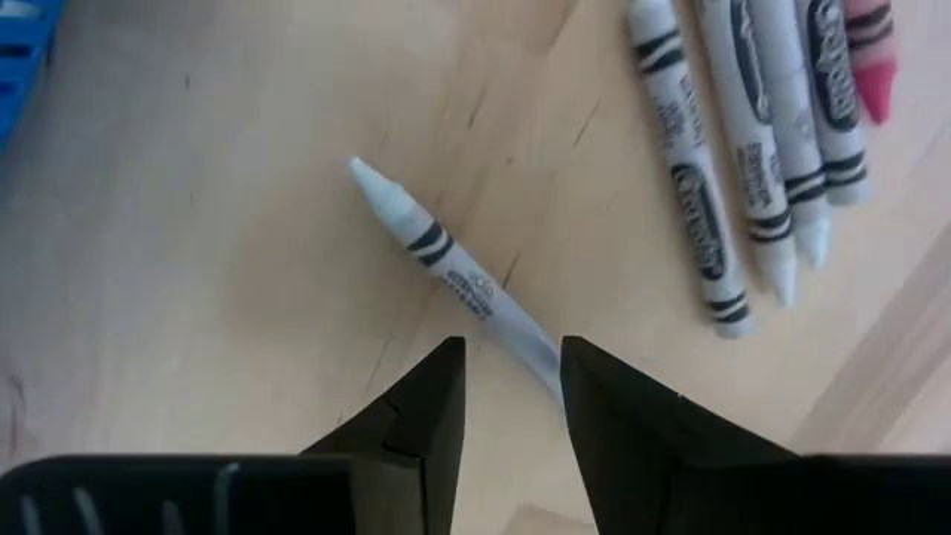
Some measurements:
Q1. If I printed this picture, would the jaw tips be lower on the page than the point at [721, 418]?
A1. No.

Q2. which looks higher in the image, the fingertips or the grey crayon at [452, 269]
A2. The grey crayon at [452, 269].

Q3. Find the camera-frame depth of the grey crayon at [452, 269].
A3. 10.8 cm.

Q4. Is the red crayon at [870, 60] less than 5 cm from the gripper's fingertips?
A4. No.

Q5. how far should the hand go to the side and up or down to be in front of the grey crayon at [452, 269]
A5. Left by 1.5 cm / up by 1.8 cm.

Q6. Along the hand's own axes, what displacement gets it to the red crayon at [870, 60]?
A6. Right by 7.2 cm / up by 6.2 cm / forward by 1.3 cm.

